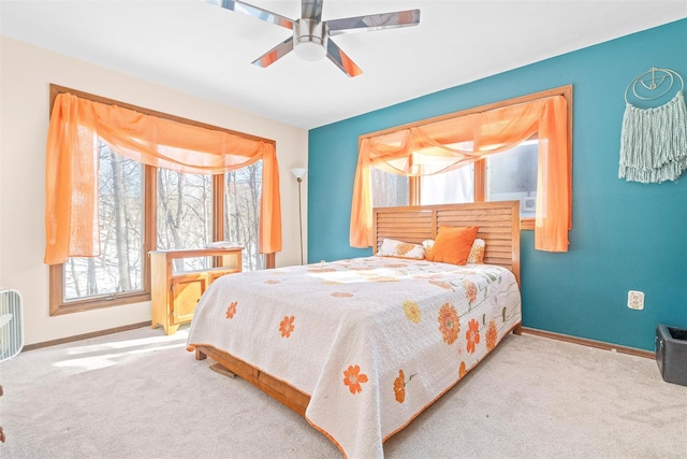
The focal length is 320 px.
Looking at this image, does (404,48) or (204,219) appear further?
(204,219)

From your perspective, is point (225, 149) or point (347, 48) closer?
point (347, 48)

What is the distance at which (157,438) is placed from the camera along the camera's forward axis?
144cm

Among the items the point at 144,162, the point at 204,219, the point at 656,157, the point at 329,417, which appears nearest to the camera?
the point at 329,417

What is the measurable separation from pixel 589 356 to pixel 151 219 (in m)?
4.01

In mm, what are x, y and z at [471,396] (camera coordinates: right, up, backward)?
(720, -934, -1780)

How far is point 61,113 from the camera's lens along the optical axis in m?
2.62

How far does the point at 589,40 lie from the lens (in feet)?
8.14

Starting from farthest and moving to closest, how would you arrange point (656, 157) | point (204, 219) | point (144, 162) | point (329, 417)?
point (204, 219) > point (144, 162) > point (656, 157) > point (329, 417)

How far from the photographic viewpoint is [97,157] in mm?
2811

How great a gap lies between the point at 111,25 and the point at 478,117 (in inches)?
123

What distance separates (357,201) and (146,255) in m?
2.42

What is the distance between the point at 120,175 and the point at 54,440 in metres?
2.38

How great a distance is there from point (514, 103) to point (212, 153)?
3.15 meters

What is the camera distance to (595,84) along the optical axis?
2537 millimetres

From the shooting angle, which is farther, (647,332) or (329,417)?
(647,332)

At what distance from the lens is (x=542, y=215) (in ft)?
8.87

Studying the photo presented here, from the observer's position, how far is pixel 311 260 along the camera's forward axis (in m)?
4.81

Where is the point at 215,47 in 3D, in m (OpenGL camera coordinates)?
(-1.04, 1.47, -2.57)

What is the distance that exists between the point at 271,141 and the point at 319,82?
1334 mm

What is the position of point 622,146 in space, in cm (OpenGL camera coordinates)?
(209, 62, -237)

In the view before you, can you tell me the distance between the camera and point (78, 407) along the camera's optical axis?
1.68 m

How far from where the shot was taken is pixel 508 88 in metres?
2.97
